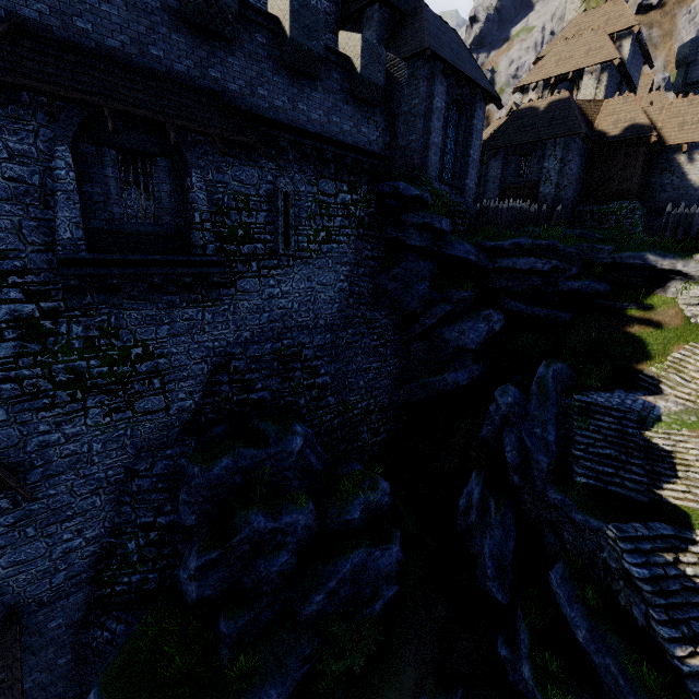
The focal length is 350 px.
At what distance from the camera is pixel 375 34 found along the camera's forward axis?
1714cm

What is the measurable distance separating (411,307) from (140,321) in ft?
38.0

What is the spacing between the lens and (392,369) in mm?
18062

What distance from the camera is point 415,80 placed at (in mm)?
16203

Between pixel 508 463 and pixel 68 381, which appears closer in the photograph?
pixel 68 381

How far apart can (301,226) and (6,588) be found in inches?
552

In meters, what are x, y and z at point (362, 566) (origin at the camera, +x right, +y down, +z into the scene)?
(0.42, 7.30, 11.77)

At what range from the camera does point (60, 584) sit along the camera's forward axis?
10.4 meters

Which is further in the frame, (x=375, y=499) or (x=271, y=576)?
(x=375, y=499)

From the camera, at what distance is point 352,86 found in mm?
12875

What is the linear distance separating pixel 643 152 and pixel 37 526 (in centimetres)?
3435

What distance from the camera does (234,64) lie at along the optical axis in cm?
1014

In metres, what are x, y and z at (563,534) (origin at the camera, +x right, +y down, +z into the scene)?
(7.70, 6.67, 12.60)

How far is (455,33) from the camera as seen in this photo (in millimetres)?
18734

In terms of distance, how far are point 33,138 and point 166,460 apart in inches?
358

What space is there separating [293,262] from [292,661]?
12901 millimetres

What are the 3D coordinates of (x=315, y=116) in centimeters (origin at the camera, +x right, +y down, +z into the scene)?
(-121, -818, 1227)

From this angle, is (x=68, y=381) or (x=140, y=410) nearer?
(x=68, y=381)

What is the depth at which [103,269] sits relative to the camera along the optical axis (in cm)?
905

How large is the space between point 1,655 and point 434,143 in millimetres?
23375

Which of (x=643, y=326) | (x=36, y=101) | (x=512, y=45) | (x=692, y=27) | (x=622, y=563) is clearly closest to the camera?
(x=36, y=101)

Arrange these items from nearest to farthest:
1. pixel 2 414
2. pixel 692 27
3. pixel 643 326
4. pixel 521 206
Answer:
1. pixel 2 414
2. pixel 643 326
3. pixel 521 206
4. pixel 692 27

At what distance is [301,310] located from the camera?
1424 cm
